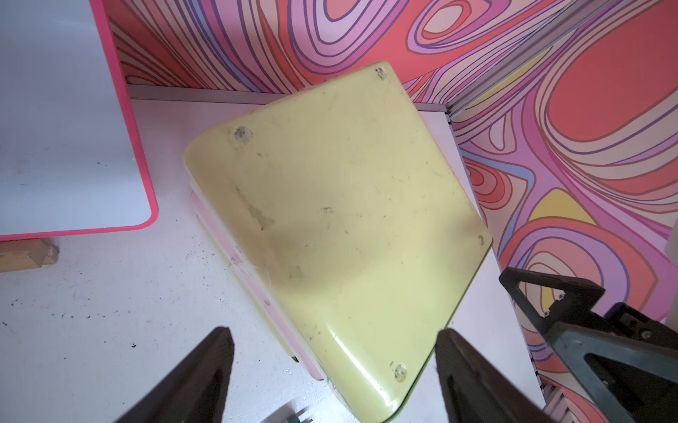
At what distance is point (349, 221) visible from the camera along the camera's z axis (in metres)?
0.16

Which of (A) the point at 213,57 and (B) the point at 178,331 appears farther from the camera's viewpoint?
(A) the point at 213,57

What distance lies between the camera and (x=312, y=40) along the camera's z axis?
366 millimetres

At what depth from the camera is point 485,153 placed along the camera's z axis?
65.0 cm

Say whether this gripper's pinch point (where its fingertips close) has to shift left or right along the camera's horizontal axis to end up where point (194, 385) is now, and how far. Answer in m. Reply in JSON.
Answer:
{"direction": "left", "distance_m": 0.044}

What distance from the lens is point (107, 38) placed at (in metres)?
0.14

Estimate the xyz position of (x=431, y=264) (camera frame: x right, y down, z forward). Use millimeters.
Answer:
(74, 43, 191)

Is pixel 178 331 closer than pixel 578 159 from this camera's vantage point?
Yes

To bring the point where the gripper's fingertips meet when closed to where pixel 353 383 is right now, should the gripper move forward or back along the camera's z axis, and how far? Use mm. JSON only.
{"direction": "forward", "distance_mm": 57}

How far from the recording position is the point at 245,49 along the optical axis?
0.35m

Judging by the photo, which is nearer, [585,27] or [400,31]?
[400,31]

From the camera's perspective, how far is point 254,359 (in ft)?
1.01

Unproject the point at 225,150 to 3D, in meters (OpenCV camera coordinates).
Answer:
(-0.070, -0.034, 0.146)

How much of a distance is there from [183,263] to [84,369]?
0.12 m

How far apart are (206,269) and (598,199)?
0.72 m

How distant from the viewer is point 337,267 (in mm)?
154

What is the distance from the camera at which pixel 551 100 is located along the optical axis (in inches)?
20.27

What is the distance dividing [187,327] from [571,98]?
775 millimetres

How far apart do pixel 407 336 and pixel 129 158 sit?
0.26 meters

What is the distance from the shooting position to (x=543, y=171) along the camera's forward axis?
0.55 m

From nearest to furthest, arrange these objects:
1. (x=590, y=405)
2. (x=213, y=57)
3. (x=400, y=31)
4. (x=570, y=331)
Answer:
(x=570, y=331)
(x=213, y=57)
(x=400, y=31)
(x=590, y=405)

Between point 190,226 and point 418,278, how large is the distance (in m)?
0.29

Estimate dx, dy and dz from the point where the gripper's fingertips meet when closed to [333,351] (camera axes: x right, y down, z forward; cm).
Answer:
(-0.4, 3.4, 5.4)

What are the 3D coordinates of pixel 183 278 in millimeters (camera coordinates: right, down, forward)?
(-195, 82, 296)

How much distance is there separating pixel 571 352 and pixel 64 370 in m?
0.43

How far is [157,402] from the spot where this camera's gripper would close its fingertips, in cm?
5.8

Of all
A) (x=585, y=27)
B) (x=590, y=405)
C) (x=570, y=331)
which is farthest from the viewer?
(x=590, y=405)
